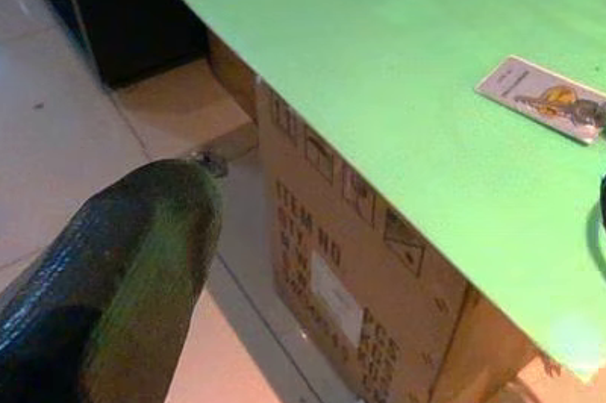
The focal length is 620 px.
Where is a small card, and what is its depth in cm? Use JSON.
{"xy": [573, 109], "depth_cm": 38.4}
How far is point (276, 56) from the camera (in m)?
0.41
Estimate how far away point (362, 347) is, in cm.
71.8
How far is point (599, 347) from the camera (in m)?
0.28
